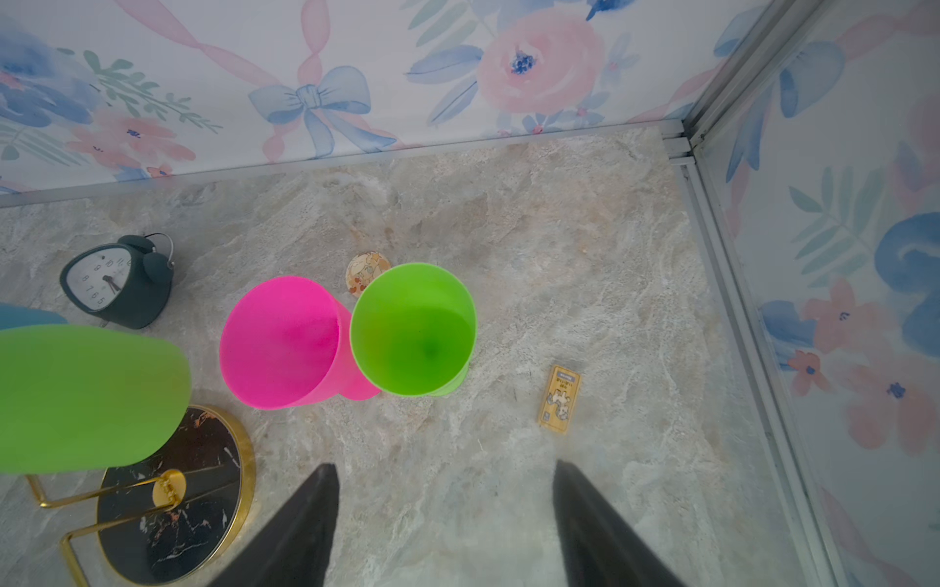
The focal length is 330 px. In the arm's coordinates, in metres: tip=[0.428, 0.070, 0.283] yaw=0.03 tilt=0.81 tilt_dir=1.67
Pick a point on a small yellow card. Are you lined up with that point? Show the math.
Small yellow card: at (556, 410)
Where the gripper would land if it went straight down: (459, 436)
Gap right in the image ≈ 0.100 m
Gap up in the image ≈ 0.023 m
Image right, in the arm's axes = (cos(yaw), sin(yaw)) = (cos(0.03), sin(0.03)) = (1.000, 0.030)
Image up, in the arm's axes = (-sin(yaw), cos(yaw)) = (-0.030, 1.000)
Move = gap right · image right + gap up · image up = 0.100 · (1.000, 0.030) + 0.023 · (-0.030, 1.000) = (0.099, 0.026) m
Goal = tip + move = (0.428, 0.070) + (0.099, 0.026) = (0.527, 0.096) m
Distance to move = √(0.099² + 0.026²) = 0.102 m
Lined up (within 0.02 m)? 0.102 ≥ 0.02, so no
